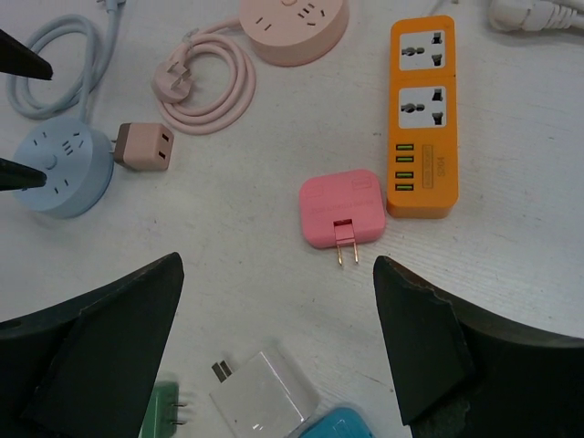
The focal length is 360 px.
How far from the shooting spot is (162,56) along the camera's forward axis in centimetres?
38.4

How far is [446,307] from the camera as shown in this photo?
0.296ft

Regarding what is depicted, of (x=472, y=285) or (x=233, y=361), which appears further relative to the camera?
(x=233, y=361)

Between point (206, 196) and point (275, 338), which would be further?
point (206, 196)

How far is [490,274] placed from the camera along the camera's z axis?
0.258 meters

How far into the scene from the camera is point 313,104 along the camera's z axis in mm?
325

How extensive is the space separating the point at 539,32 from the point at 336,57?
0.547 ft

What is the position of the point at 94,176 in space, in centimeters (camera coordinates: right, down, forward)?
(-19.1, -4.6, 34.3)

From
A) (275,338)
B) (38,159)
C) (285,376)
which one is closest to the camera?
(285,376)

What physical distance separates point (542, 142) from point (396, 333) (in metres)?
0.239

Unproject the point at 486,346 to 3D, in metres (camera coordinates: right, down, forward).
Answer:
(0.035, 0.022, 0.064)

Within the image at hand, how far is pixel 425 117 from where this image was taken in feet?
0.869

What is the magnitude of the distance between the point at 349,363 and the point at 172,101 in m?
0.287

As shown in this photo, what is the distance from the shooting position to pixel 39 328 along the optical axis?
72mm

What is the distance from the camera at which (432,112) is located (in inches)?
10.41

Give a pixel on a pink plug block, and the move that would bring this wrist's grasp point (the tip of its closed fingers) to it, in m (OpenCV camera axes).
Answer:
(341, 209), offset (0.045, -0.028, 0.130)

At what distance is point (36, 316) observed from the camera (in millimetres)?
83

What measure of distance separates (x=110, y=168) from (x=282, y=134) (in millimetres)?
181
